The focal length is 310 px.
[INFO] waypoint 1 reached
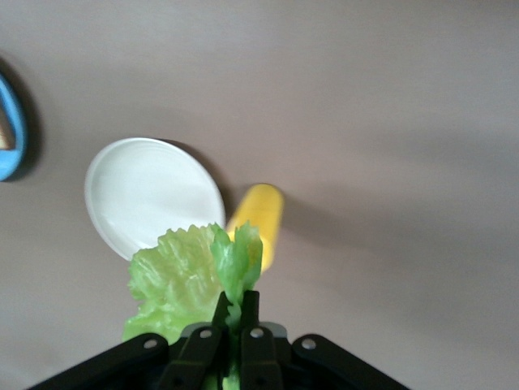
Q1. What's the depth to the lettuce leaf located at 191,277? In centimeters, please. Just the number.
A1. 16.9

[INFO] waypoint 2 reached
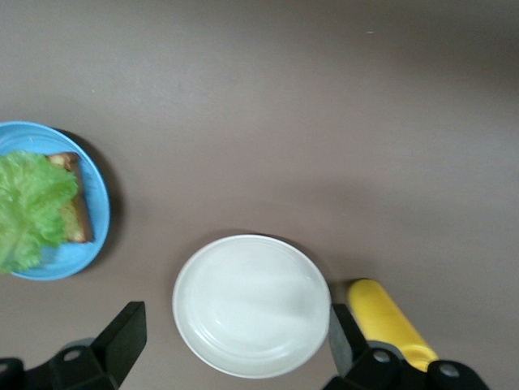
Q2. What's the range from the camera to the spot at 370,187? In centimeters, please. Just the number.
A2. 38.4

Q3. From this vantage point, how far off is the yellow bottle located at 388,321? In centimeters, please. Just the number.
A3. 31.4

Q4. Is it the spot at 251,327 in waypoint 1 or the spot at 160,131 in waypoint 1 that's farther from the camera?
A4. spot at 160,131 in waypoint 1

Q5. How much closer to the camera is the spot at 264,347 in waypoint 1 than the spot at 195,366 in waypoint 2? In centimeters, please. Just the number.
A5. 33.6

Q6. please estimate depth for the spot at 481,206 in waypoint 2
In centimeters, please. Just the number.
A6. 38.0

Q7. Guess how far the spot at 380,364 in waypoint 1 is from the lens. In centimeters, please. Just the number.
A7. 48.0

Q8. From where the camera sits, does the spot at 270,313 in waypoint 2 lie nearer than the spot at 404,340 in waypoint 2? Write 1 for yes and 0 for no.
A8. 0

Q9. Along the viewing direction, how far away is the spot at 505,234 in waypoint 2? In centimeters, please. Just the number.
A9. 38.4

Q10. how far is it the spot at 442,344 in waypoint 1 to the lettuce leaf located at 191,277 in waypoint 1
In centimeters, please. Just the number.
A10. 44.1

